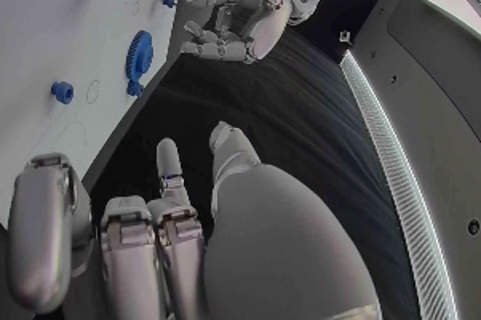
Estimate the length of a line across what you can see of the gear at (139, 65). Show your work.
Actual size: about 7.7 cm
Edges: (139, 32), (139, 93)
Size in pixels = 93 - 32 = 61 px
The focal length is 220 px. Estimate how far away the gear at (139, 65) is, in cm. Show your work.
Depth = focal length * actual size / size in pixels = 220 * 7.7 / 61 = 27.8 cm
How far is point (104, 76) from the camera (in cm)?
22.3
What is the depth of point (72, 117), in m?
0.187
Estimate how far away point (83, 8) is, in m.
0.132
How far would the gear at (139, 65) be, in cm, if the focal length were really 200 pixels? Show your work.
Depth = focal length * actual size / size in pixels = 200 * 7.7 / 61 = 25.2 cm
